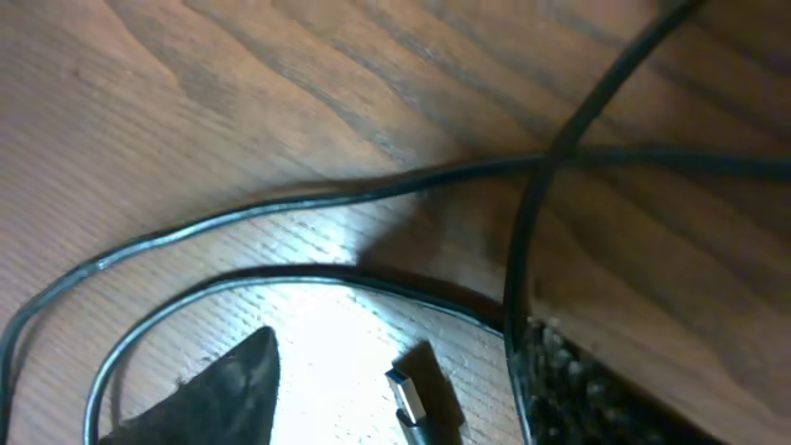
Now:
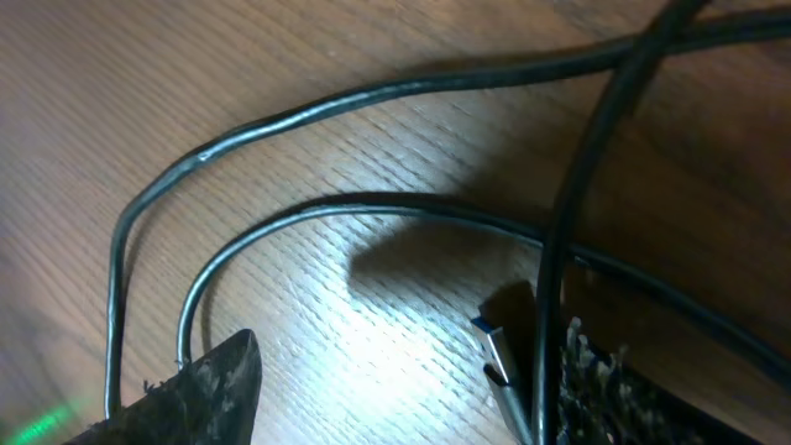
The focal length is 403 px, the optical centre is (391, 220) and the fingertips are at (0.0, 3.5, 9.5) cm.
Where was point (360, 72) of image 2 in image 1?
[238, 184]
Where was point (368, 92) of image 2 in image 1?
[240, 212]
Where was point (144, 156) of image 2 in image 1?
[40, 255]
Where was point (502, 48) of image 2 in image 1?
[342, 169]
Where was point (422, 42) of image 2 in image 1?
[282, 162]
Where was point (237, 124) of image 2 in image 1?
[134, 226]
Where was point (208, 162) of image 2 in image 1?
[106, 269]
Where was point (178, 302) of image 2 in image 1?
[75, 391]
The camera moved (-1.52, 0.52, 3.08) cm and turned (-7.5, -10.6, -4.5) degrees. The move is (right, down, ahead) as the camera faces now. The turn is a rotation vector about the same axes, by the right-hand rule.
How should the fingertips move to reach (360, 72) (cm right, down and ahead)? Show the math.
Match in image 1: (238, 184)
Lens distortion: small
With the camera's turn undone = (238, 184) rotated by (7.5, 10.6, 4.5) degrees = (321, 124)
Shift in y = 124 - 72 = 52 px
Pixels from centre = 124 - 220 = -96 px
Depth = (focal length · move down - pixels from centre · move ahead) / shift = (403 · 0.52 - (-96) · 3.08) / 52 = (209.56 - (-295.68)) / 52 = 505.24 / 52 = 9.7 cm
Right of the camera = (x - centre x) · depth / focal length = (360 - 391) · 9.7 / 403 = -0.7 cm
Down from the camera = (y - centre y) · depth / focal length = (72 - 220) · 9.7 / 403 = -3.6 cm
From the fingertips = (right, down, depth) - fingertips = (-0.7, -3.6, 9.7) - (0.0, 3.5, 9.5) = (-0.7, -7.1, 0.2) cm
Would closing now pinch that exact spot? no
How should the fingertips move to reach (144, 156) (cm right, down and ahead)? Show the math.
Match in image 1: (40, 255)
Lens distortion: small
With the camera's turn undone = (40, 255) rotated by (7.5, 10.6, 4.5) degrees = (154, 179)
Shift in y = 179 - 156 = 23 px
Pixels from centre = 179 - 220 = -41 px
Depth = (focal length · move down - pixels from centre · move ahead) / shift = (403 · 0.52 - (-41) · 3.08) / 23 = (209.56 - (-126.28)) / 23 = 335.84 / 23 = 14.6 cm
Right of the camera ≈ -9.1 cm
Down from the camera ≈ -2.3 cm
From the fingertips = (right, down, depth) - fingertips = (-9.1, -2.3, 14.6) - (0.0, 3.5, 9.5) = (-9.1, -5.8, 5.1) cm
Would closing now pinch that exact spot? no
